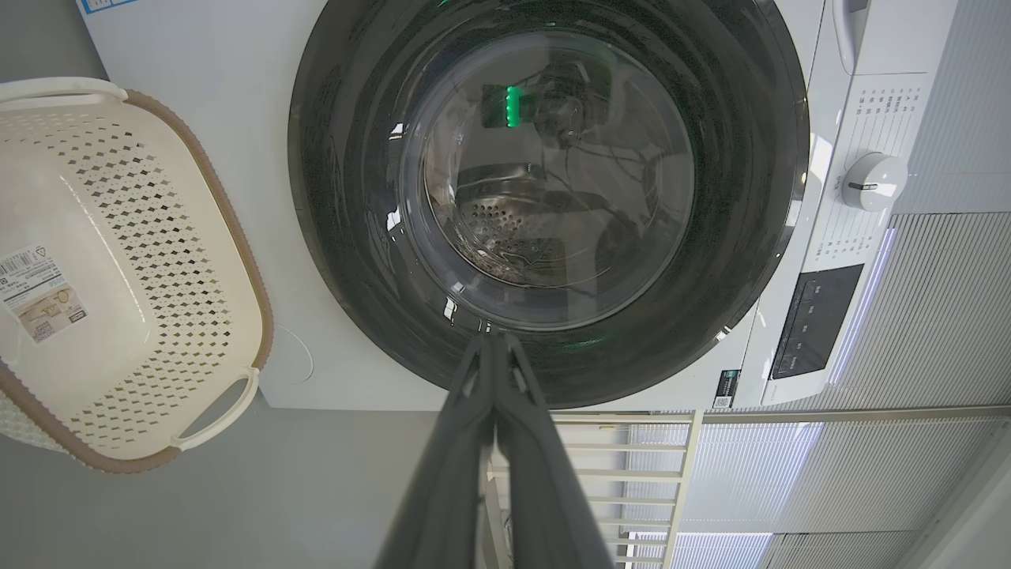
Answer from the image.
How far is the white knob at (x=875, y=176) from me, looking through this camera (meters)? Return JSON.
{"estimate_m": 0.309}

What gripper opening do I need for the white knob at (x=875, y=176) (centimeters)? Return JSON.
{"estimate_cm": 4.8}

